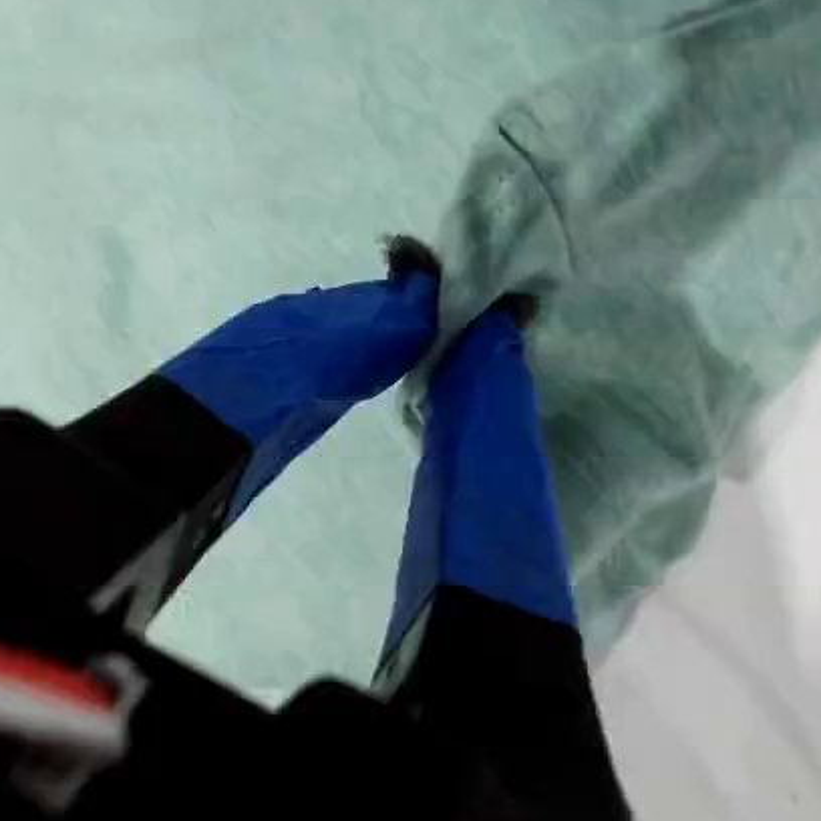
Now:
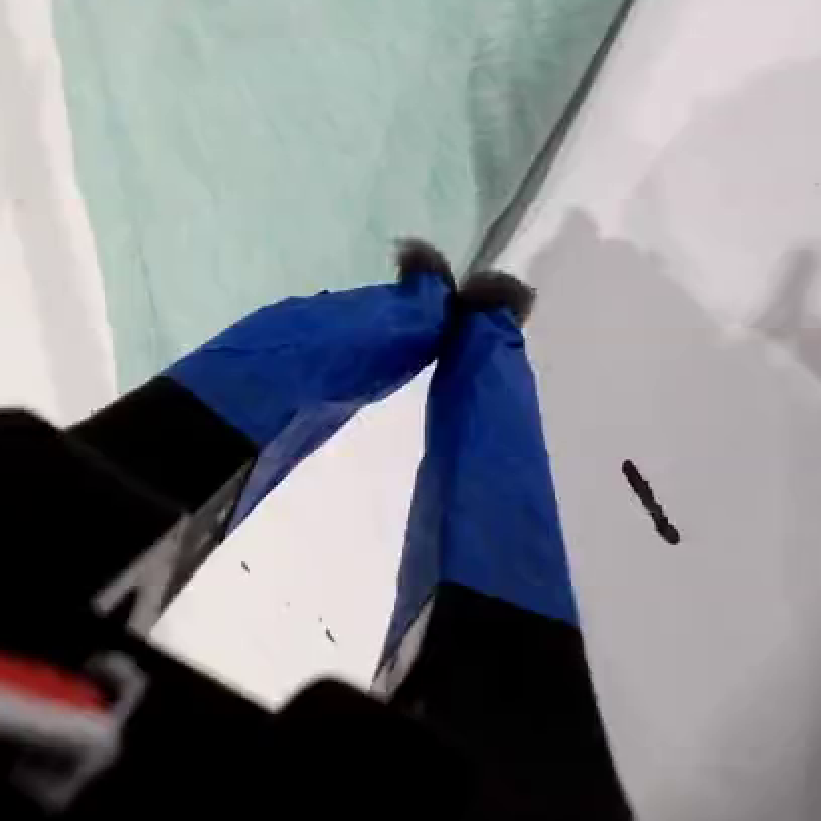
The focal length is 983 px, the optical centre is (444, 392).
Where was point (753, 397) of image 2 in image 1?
[691, 755]
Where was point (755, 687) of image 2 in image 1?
out of view
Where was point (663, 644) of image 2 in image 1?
out of view
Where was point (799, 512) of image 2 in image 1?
out of view
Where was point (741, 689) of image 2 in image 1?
out of view
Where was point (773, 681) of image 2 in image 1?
out of view
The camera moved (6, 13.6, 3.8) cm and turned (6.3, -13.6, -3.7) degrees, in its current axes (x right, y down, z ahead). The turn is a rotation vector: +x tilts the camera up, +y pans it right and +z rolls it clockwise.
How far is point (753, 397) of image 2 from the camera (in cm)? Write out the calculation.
Same point in image 1: (691, 755)
Lens distortion: small
Without the rotation = (691, 755) rotated by (-6.3, 13.6, 3.7) degrees = (949, 952)
Parallax in y = 952 - 397 = 555 px
Pixels from centre = 952 - 392 = 560 px
Depth = (focal length * move down - pixels from centre * move ahead) / parallax = (983 * 13.6 - 560 * 3.8) / 555 = (13368.8 - 2128) / 555 = 11240.8 / 555 = 20.3 cm
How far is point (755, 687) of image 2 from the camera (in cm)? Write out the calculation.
Same point in image 1: out of view, so can't triangulate
Depth ~ 20.6 cm
